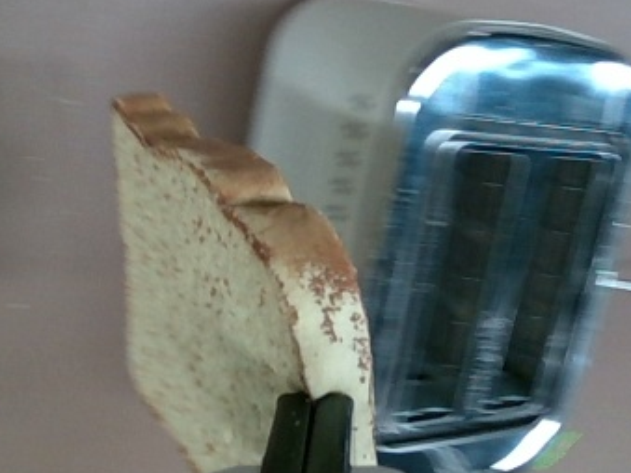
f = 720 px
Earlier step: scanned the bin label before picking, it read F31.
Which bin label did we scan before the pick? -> F31
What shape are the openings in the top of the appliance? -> They're long, narrow rectangles.
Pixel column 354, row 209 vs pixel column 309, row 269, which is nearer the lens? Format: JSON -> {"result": "pixel column 309, row 269"}
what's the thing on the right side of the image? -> It's a toaster with a shiny metallic top.
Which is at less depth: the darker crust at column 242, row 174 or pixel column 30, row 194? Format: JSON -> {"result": "darker crust at column 242, row 174"}
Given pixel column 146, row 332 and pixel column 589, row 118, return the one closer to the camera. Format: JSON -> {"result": "pixel column 146, row 332"}
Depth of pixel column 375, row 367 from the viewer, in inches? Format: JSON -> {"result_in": 13.3}
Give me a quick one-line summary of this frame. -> A dark gripper is holding a slice of bread next to a two-slot toaster on a plain pinkish-grey surface.
